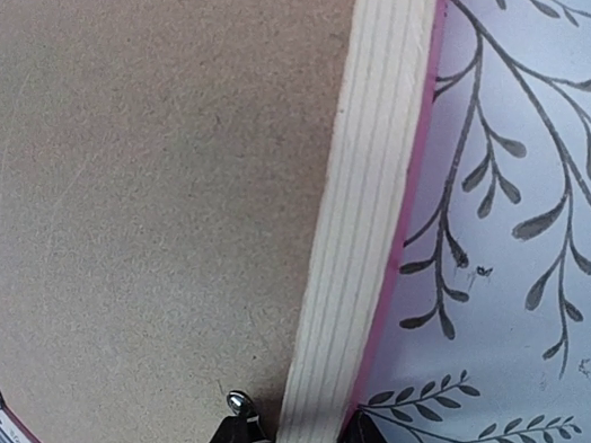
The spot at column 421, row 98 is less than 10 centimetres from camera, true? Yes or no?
yes
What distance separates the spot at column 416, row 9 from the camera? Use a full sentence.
Along the camera's viewing axis, the spot at column 416, row 9 is 6.4 centimetres out.
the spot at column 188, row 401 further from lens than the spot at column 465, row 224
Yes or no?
yes
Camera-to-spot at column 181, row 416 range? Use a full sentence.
The range from the camera to the spot at column 181, row 416 is 11.1 centimetres.
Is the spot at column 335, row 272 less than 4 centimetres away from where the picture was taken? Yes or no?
no
